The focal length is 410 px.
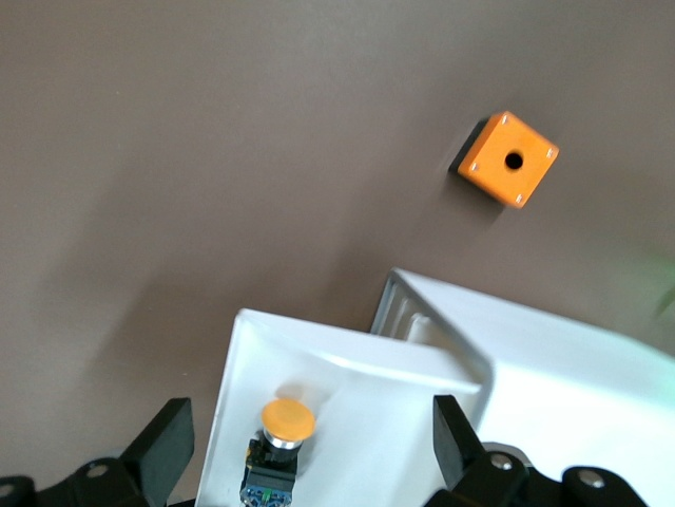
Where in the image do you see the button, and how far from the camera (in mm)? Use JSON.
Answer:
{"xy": [286, 428], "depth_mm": 286}

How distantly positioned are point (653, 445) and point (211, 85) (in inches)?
19.91

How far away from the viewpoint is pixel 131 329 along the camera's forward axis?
1.609 ft

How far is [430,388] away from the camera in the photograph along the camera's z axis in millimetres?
283

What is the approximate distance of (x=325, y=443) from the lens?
306 millimetres

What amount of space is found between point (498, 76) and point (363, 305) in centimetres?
31.6

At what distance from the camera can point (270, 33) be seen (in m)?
0.440

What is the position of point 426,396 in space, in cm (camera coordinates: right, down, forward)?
(6.1, 10.0, 28.8)

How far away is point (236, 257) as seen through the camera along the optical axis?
487 millimetres

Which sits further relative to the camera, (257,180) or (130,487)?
(257,180)

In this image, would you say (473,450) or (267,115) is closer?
(473,450)

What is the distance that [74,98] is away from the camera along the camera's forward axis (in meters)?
0.435

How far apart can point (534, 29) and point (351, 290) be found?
1.218ft

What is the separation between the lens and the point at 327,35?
0.445m

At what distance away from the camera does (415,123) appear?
0.474 m

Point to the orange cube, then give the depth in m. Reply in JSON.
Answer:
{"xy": [506, 158], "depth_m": 0.442}

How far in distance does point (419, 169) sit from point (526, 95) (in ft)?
0.505

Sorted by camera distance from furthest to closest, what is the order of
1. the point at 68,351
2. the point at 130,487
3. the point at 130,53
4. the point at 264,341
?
the point at 68,351 > the point at 130,53 > the point at 264,341 > the point at 130,487

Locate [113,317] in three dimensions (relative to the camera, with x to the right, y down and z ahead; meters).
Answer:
(-0.272, 0.074, 0.486)
